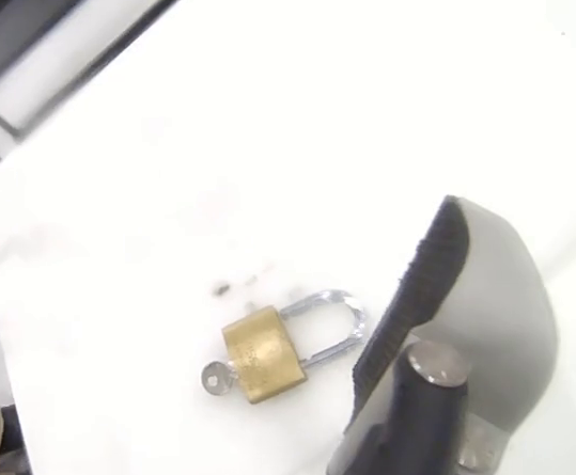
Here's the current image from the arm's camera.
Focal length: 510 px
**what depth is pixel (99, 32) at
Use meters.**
Roughly 1.712 m.

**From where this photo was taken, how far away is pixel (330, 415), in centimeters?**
28.0 cm, roughly.

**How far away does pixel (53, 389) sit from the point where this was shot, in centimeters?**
34.1 cm or so.

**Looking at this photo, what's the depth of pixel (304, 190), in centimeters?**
Roughly 34.7 cm from the viewpoint.

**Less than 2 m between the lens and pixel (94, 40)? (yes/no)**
Yes.

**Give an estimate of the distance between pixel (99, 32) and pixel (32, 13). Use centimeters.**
The distance is about 59.0 cm.

